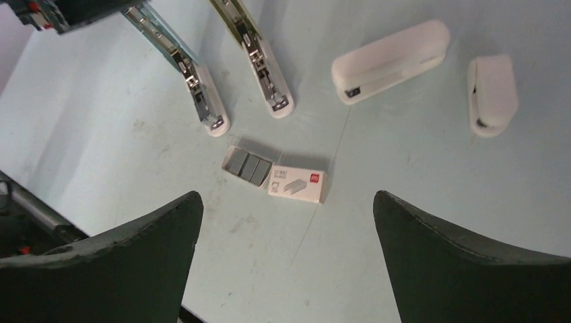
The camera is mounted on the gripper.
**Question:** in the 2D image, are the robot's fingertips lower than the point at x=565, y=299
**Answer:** No.

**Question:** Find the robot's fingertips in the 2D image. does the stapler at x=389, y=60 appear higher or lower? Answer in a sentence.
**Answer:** In the 2D image, the stapler at x=389, y=60 appears higher than the robot's fingertips.

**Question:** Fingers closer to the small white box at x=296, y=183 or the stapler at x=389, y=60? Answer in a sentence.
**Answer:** Given the stapler at x=389, y=60 and the small white box at x=296, y=183, the closer one to the gripper is the small white box.

